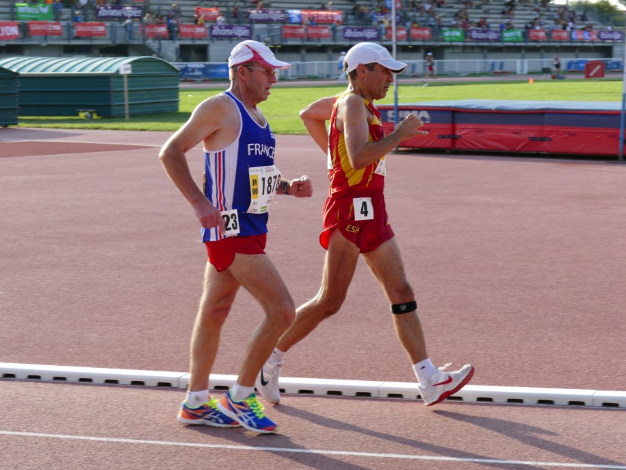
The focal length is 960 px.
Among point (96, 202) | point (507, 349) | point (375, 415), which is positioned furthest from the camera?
point (96, 202)

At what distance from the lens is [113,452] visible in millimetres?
4553

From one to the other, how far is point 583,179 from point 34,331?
10595 millimetres

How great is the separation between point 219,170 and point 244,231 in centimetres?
33

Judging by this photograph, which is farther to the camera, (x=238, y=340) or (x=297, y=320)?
(x=238, y=340)

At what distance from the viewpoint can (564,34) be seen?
78.0 meters

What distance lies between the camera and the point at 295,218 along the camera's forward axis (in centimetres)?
1180

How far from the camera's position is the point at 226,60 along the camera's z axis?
190 feet

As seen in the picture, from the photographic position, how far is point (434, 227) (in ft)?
36.5

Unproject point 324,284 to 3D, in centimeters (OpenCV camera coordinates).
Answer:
(7, 28, 537)

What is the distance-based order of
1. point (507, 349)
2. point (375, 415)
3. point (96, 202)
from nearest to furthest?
point (375, 415) → point (507, 349) → point (96, 202)

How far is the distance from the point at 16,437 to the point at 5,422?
0.25 meters

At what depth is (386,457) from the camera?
4.49m

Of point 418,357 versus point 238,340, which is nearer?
point 418,357

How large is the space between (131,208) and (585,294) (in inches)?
270

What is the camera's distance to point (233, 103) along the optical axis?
4719 millimetres

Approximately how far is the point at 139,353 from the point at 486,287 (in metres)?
3.19

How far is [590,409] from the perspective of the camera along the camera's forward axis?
16.8 ft

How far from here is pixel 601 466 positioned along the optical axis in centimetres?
429

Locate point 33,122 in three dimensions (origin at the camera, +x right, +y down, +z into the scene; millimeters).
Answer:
(-9029, -3609, 30917)

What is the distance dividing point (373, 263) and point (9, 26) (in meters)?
47.1

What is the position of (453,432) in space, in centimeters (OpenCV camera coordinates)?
(70, 99, 481)

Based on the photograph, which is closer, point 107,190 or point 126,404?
point 126,404
